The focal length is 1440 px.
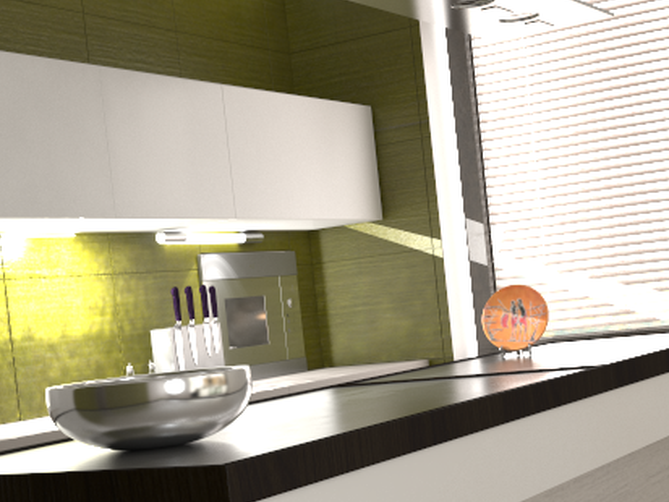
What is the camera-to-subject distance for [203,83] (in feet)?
14.9

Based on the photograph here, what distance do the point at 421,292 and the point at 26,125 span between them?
2.13 m

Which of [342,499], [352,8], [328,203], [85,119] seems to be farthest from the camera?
[352,8]

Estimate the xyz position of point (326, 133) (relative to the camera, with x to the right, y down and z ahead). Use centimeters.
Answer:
(-3, -42, 522)

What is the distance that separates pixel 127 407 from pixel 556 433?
100 centimetres

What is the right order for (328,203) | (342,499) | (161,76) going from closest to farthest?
(342,499) → (161,76) → (328,203)

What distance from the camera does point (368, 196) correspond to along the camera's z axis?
5.46 m

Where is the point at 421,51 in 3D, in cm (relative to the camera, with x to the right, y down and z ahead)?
(32, -74, 548)

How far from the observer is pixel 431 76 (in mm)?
5533

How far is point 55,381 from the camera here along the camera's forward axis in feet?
13.9

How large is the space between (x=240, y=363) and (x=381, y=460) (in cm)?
311

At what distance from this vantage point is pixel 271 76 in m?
5.60

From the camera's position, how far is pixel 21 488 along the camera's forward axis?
1845mm

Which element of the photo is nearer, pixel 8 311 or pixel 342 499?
pixel 342 499

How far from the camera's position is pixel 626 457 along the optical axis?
3702 mm

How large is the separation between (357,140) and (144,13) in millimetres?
979

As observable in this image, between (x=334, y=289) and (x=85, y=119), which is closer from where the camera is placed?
(x=85, y=119)

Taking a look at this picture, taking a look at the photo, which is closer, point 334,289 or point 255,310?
point 255,310

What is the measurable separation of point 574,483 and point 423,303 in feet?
7.13

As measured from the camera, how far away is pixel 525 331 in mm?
3918

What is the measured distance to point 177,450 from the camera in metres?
2.02

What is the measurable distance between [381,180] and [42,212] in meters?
2.04

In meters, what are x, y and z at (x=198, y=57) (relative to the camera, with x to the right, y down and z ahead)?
(-0.48, -0.68, 5.15)
